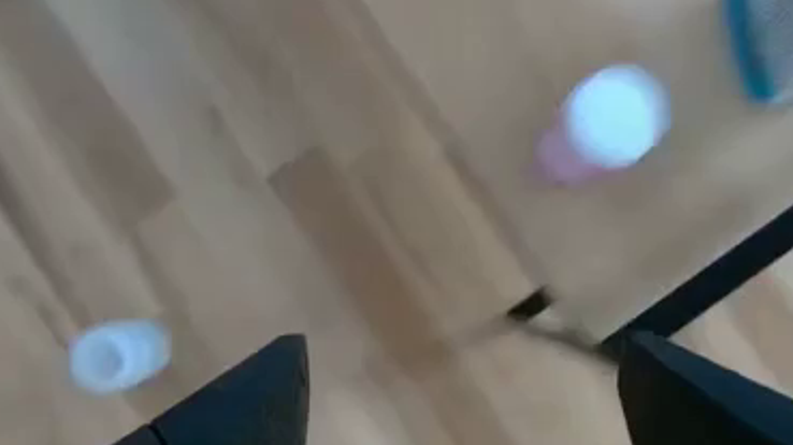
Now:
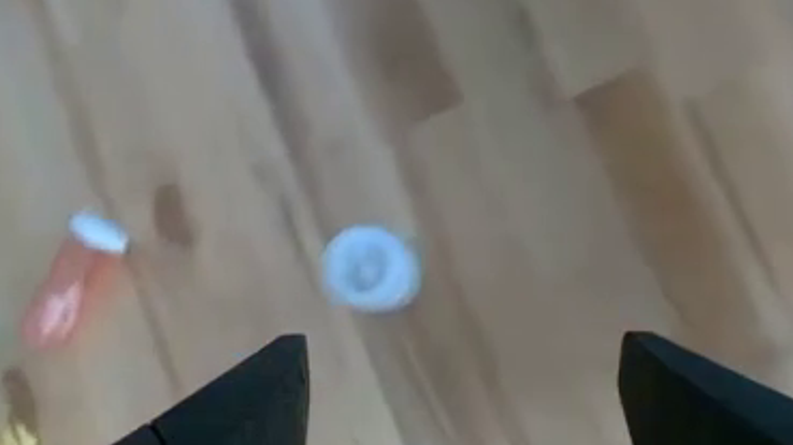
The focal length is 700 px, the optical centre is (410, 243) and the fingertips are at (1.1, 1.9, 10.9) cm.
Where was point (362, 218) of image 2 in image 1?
[112, 306]
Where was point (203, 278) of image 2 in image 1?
out of view
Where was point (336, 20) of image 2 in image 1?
[55, 142]
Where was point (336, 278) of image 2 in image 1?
[85, 371]
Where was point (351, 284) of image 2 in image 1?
[99, 374]
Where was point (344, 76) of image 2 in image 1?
[73, 189]
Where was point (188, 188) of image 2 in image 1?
out of view
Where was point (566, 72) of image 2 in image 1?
[258, 157]
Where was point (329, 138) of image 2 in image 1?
[71, 243]
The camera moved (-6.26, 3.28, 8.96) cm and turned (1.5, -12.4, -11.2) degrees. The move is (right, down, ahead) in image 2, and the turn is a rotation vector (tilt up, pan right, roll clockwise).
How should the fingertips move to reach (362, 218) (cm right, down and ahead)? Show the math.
Same point in image 1: (112, 306)
Lens distortion: small
Without the rotation = (112, 306) rotated by (-1.5, 12.4, 11.2) degrees = (269, 279)
Shift in x = 269 − 362 = -93 px
Pixels from centre = 269 − 410 = -141 px
Depth = (focal length × move right − pixels from centre × move ahead) / shift = (700 × (-6.26) − (-141) × 8.96) / (-93) = (-4382 − (-1263.36)) / (-93) = -3118.64 / (-93) = 33.5 cm
Right of the camera = (x − centre x) × depth / focal length = (362 − 410) × 33.5 / 700 = -2.3 cm
Down from the camera = (y − centre y) × depth / focal length = (218 − 243) × 33.5 / 700 = -1.2 cm
From the fingertips = (right, down, depth) − fingertips = (-2.3, -1.2, 33.5) − (1.1, 1.9, 10.9) = (-3.4, -3.1, 22.6) cm
Between the fingers? no
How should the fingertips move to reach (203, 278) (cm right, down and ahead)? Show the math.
Same point in image 1: out of view, so can't triangulate
Estimated depth ≈ 33.6 cm
Right of the camera = (x − centre x) × depth / focal length = (203 − 410) × 33.6 / 700 = -9.9 cm
Down from the camera = (y − centre y) × depth / focal length = (278 − 243) × 33.6 / 700 = 1.7 cm
From the fingertips = (right, down, depth) − fingertips = (-9.9, 1.7, 33.6) − (1.1, 1.9, 10.9) = (-11.0, -0.2, 22.7) cm
Between the fingers? no
